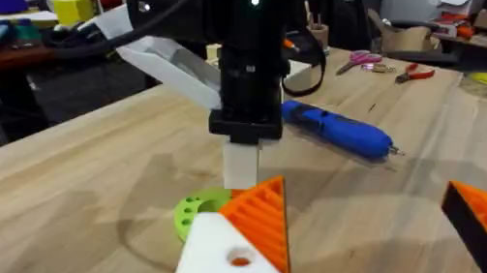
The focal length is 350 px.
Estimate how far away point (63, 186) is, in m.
0.45
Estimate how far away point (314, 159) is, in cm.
52.5
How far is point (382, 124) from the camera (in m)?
0.63
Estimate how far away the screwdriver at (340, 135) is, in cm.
53.1
